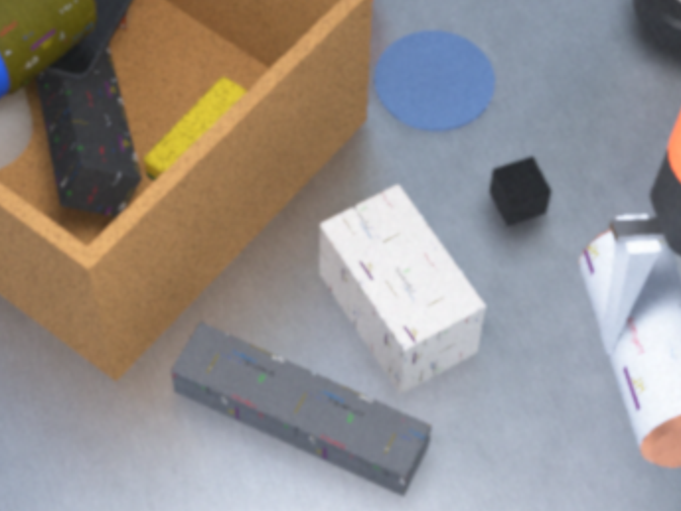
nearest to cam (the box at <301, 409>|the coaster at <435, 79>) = the box
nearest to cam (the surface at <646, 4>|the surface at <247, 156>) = the surface at <247, 156>
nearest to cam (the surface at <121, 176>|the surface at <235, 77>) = the surface at <121, 176>
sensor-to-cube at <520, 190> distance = 1.25 meters
